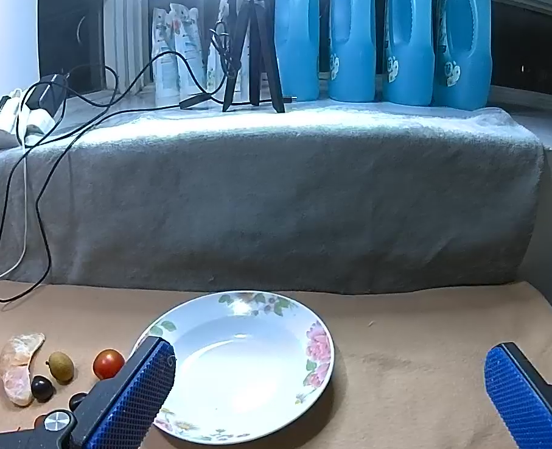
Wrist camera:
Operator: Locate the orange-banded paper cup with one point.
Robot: not in frame
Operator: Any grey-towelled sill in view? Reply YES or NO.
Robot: YES
